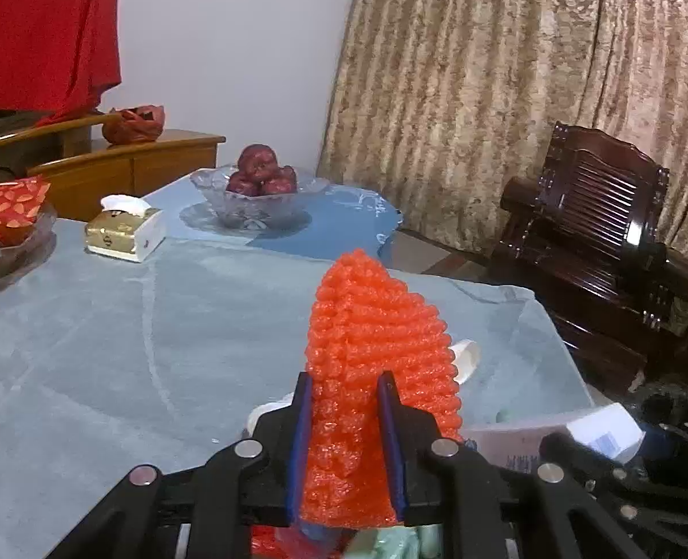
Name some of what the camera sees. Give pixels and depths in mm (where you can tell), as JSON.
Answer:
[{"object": "glass fruit bowl", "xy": [259, 194]}, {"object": "orange foam fruit net", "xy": [374, 325]}, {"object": "tissue box", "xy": [125, 234], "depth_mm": 442}]

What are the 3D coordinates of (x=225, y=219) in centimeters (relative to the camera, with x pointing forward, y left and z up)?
(61.6, 21.8, 11.2)

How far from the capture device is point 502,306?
0.467 metres

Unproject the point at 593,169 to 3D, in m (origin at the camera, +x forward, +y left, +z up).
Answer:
(1.394, -1.266, 0.572)

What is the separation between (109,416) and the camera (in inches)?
9.12

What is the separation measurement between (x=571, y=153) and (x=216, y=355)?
1.853 m

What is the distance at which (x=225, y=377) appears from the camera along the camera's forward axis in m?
0.304

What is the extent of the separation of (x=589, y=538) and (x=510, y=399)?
0.317m

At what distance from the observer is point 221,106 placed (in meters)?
1.658

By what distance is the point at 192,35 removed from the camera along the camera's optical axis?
1296 mm

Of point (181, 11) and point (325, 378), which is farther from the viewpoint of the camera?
point (181, 11)

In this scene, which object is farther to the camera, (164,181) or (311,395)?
(164,181)

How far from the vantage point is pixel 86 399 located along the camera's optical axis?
0.783 feet

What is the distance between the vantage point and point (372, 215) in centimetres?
82.5

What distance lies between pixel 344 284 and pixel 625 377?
1.418 metres

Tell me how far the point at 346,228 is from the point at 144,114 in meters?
0.999

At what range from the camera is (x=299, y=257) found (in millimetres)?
505

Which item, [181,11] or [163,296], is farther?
[181,11]
